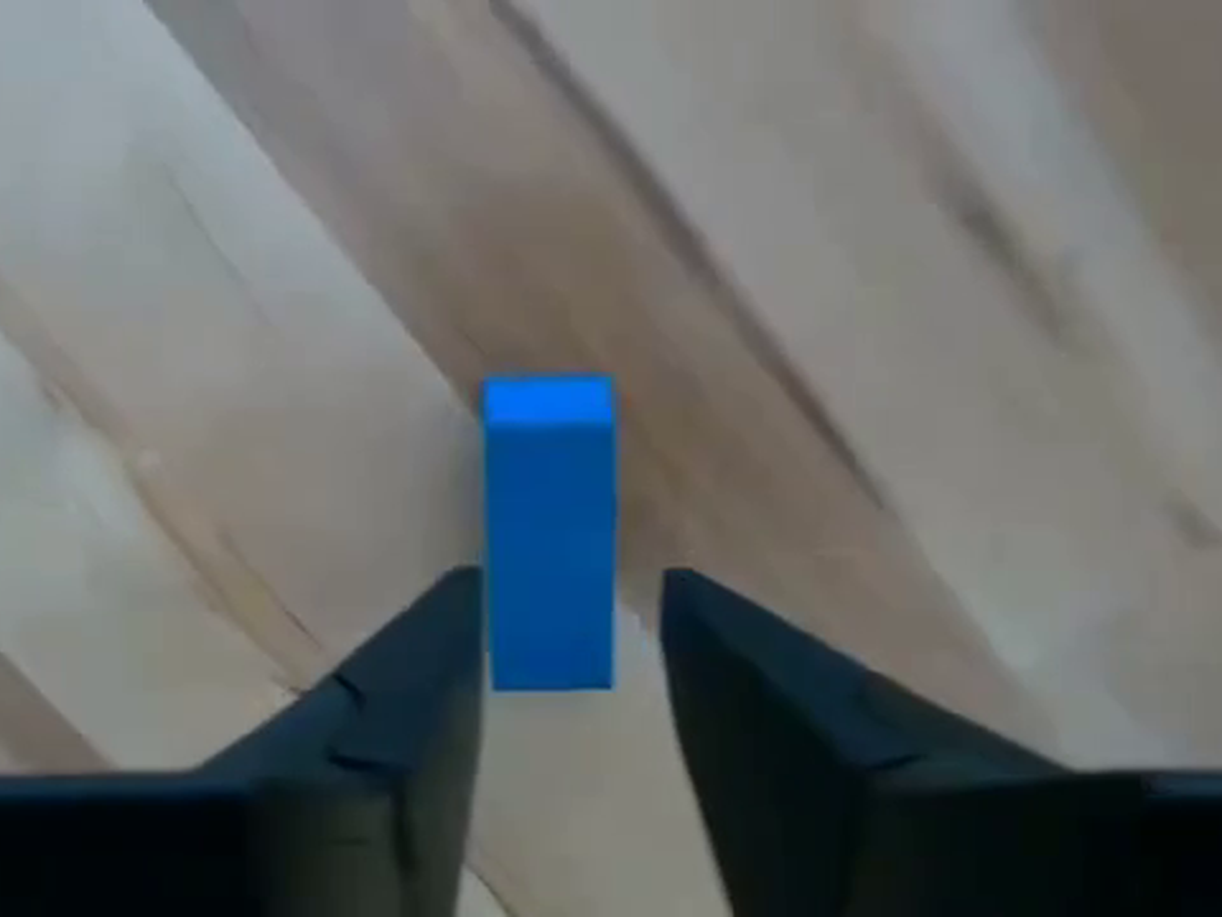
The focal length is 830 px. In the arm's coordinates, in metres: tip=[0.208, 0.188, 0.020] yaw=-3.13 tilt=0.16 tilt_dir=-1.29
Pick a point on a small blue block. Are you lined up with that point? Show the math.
Small blue block: at (546, 520)
Spot straight below the gripper: (586, 600)
Error right in the image: about -0.005 m
Error up in the image: about 0.011 m
Image right, in the arm's axes = (cos(yaw), sin(yaw)) = (cos(-3.13), sin(-3.13)) = (-1.000, -0.012)
Image up, in the arm's axes = (-sin(yaw), cos(yaw)) = (0.012, -1.000)
Move = error right * image right + error up * image up = -0.005 * (-1.000, -0.012) + 0.011 * (0.012, -1.000) = (0.005, -0.011) m
New position = tip + move = (0.208, 0.188) + (0.005, -0.011) = (0.213, 0.177) m
Distance to move = sqrt(0.005^2 + (-0.011)^2) = 0.012 m
Lined up (within 0.02 m)? 0.012 < 0.02, so yes
